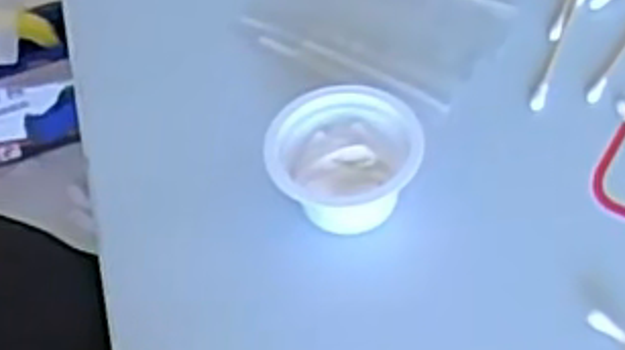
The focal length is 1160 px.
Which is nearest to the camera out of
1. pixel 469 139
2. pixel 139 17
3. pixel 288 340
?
pixel 288 340

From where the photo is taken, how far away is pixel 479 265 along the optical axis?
15.63 inches

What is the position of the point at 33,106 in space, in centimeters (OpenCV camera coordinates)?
(-23.8, -5.9, 101.3)

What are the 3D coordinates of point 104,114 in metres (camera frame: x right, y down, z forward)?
(-0.081, -0.024, 0.459)

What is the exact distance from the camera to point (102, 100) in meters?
0.467

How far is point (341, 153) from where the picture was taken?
0.404 metres

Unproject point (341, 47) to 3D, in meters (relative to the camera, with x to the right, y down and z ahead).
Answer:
(0.011, -0.051, 0.463)

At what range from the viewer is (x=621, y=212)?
411 millimetres

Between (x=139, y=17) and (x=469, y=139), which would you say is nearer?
(x=469, y=139)

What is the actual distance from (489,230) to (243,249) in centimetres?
8.7

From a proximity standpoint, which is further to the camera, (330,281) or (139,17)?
(139,17)

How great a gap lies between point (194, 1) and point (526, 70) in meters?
0.146

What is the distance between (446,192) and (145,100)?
0.420ft

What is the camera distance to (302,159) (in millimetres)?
406

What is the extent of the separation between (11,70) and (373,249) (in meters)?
0.645

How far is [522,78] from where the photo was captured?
45.1cm

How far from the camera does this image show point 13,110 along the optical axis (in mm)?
1011

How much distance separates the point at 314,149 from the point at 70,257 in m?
0.097

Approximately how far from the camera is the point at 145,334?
392mm

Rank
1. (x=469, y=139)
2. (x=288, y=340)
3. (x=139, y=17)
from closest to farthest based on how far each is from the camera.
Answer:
(x=288, y=340)
(x=469, y=139)
(x=139, y=17)

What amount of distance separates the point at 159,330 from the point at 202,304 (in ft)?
0.055

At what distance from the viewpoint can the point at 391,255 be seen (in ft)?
1.336
